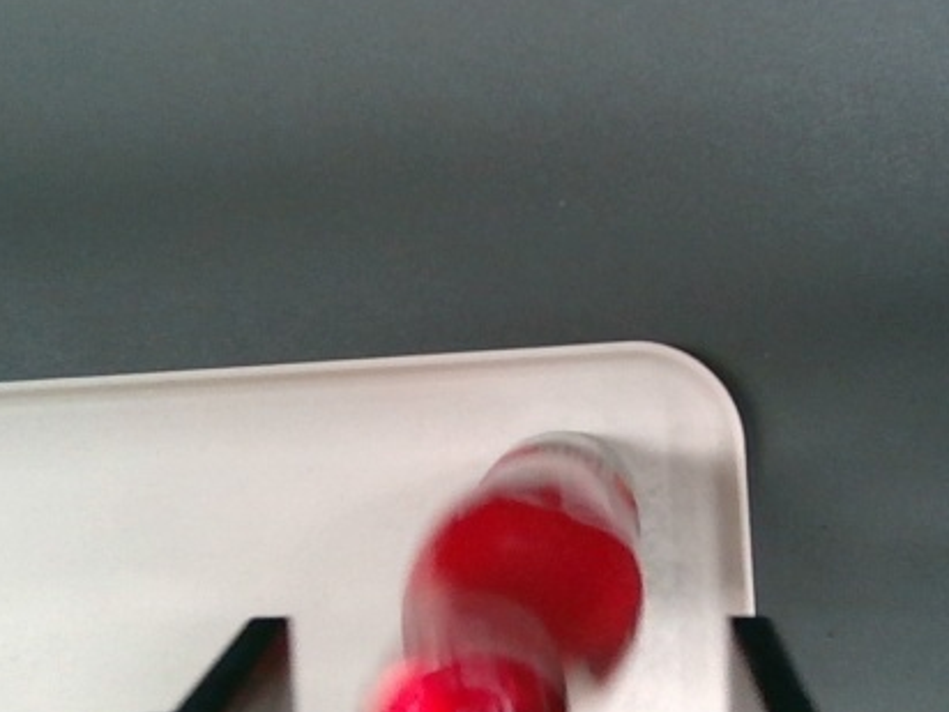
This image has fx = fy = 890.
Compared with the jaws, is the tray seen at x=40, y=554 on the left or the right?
Left.
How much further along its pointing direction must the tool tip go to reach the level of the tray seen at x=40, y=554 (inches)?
5.6in.
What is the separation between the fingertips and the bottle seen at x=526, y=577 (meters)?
0.015m.
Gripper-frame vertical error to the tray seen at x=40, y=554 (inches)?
1.5in down.
